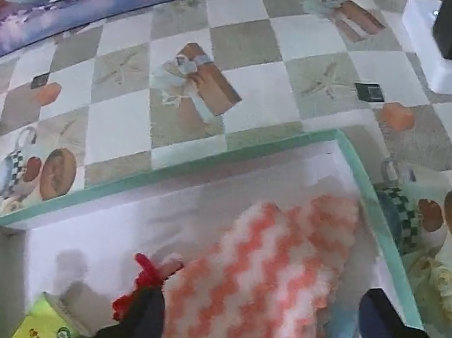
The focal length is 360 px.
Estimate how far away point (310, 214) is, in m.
0.230
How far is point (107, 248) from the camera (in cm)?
24.8
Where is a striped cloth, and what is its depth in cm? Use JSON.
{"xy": [243, 307], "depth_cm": 17.7}
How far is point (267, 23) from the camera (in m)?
0.337
